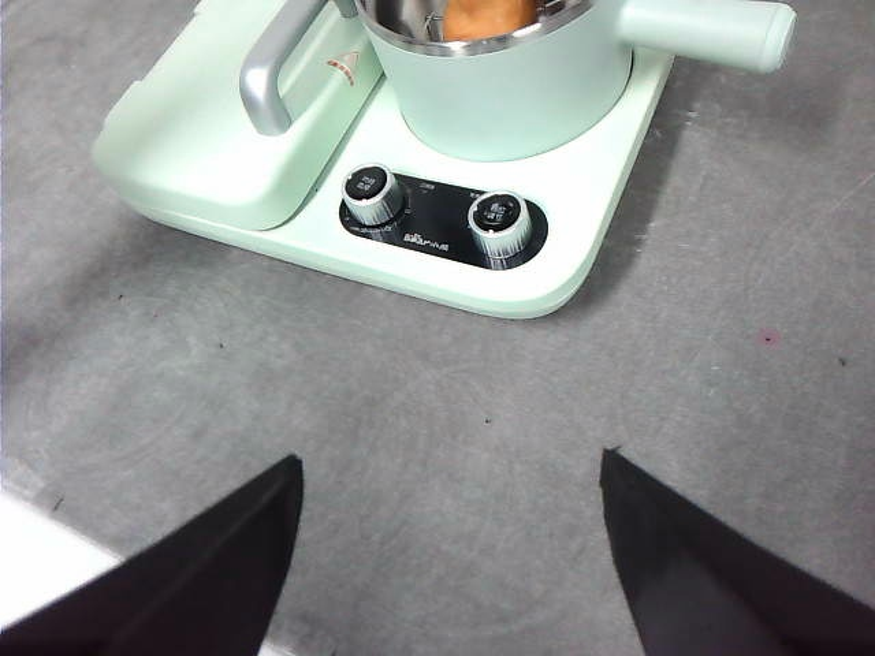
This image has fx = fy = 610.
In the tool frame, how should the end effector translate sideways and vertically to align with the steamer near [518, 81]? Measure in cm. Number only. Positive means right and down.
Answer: [+3.6, -7.5]
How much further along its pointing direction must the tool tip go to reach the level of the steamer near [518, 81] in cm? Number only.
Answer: 24.3
